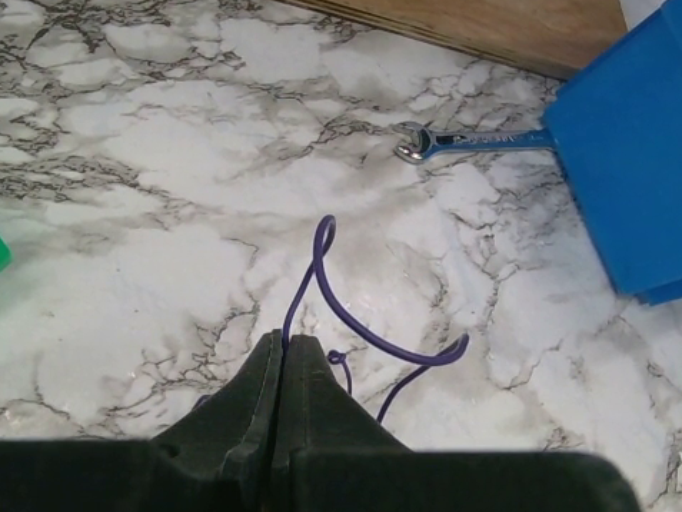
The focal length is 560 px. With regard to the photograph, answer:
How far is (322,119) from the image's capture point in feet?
1.00

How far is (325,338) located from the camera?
0.26 m

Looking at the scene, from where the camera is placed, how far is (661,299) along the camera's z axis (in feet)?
1.10

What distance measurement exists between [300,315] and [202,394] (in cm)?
5.8

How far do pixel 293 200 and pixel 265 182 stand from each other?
0.66 inches

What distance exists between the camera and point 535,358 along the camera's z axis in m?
0.31

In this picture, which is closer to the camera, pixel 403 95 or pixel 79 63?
pixel 79 63

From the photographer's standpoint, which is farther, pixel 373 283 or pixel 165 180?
pixel 373 283

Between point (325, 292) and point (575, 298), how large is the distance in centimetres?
16.1

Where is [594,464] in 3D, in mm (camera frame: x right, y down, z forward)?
(15, 13, 34)

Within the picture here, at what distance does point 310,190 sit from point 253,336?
82 mm

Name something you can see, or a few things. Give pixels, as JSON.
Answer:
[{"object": "thin purple cable", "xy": [352, 325]}]

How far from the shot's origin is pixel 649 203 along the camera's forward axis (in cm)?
31.8

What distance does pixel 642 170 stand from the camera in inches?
12.51

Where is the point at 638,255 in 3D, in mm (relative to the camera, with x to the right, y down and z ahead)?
(172, 0, 330)

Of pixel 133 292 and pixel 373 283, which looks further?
pixel 373 283

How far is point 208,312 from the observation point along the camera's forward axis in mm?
240

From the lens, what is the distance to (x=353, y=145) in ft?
1.00
